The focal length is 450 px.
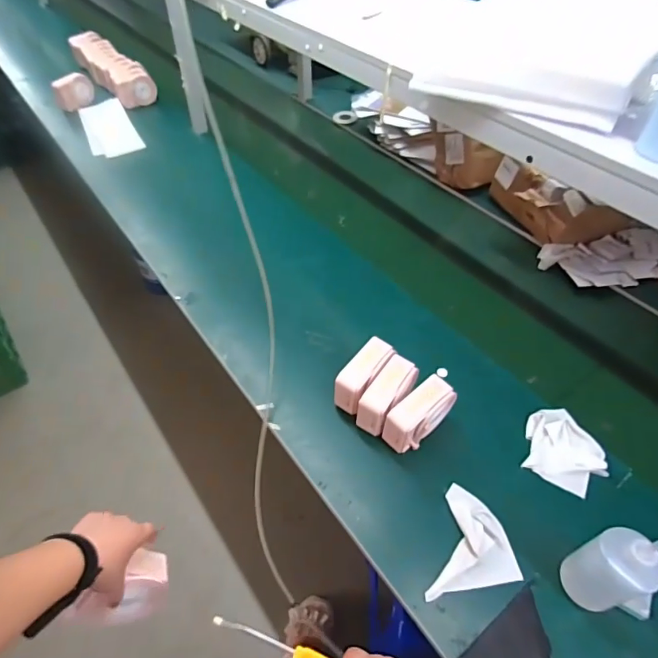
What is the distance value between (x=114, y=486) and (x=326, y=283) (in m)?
1.09

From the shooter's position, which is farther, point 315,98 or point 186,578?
point 315,98

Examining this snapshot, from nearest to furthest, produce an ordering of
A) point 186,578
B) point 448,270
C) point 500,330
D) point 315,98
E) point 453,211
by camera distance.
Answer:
point 500,330, point 448,270, point 186,578, point 453,211, point 315,98

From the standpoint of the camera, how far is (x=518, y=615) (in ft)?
2.10

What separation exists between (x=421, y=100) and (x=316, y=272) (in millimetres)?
439

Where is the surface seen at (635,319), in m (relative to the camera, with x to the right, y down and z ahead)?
(0.698, -0.022, 1.049)

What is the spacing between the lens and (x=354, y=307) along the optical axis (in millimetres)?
1027

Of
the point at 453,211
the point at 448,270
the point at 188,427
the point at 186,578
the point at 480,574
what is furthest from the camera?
the point at 188,427

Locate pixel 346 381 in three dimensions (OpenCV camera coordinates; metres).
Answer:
(0.031, 0.092, 0.792)

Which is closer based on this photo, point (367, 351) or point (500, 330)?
point (367, 351)

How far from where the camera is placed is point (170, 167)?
1.48 m

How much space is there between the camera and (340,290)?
3.446ft

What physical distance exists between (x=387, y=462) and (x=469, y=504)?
0.15 m

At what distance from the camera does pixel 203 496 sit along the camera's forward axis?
1.77m

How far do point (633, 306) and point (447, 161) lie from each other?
60.8cm

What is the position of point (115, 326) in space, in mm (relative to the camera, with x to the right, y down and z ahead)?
(-877, -9, 1849)

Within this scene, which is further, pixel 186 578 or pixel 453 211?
pixel 453 211

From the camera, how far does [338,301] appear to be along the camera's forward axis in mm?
1031

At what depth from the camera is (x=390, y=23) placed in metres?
0.93

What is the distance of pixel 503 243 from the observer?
1256mm

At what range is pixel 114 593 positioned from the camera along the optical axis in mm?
558

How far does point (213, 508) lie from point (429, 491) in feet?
4.08

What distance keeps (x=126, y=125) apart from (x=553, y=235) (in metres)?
1.38
